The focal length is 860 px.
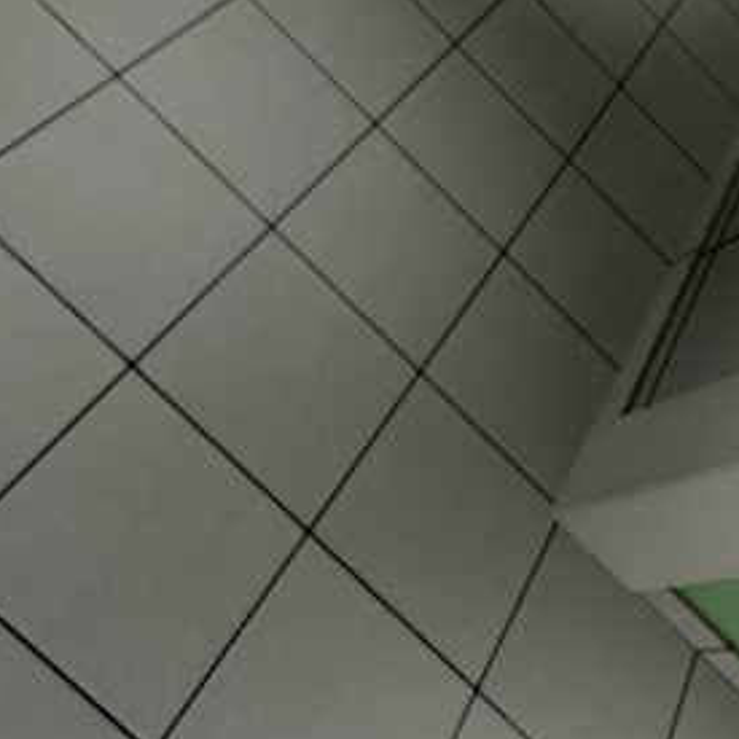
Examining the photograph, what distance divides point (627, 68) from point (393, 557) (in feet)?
6.69

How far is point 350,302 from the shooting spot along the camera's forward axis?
2.06m

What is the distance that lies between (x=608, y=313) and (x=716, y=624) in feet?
2.84

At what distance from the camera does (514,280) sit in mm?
2372

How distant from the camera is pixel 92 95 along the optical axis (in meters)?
1.87

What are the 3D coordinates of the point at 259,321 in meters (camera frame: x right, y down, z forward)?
(-0.25, -0.12, 1.92)

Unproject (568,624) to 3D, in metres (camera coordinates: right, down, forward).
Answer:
(0.46, 0.58, 2.09)

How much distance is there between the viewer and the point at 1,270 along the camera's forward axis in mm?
1650

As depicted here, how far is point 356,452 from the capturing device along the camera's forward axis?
6.36 ft

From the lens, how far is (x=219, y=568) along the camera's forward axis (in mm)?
1698

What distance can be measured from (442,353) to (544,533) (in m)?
0.50

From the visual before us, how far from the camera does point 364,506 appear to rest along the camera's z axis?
1.91 metres

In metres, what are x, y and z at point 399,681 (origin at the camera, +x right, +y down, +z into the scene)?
(0.05, 0.63, 1.82)

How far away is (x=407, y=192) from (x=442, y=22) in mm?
679

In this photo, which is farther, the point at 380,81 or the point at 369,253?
the point at 380,81

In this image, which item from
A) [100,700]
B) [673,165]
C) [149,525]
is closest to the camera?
[100,700]

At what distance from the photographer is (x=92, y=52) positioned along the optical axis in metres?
1.91

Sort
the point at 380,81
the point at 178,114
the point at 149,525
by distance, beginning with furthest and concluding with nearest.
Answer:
the point at 380,81 → the point at 178,114 → the point at 149,525

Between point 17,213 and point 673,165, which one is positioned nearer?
point 17,213

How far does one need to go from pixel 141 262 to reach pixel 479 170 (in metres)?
1.08

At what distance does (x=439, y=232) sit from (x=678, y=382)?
713 mm

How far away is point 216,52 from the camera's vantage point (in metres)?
2.09

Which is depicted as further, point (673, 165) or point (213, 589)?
point (673, 165)
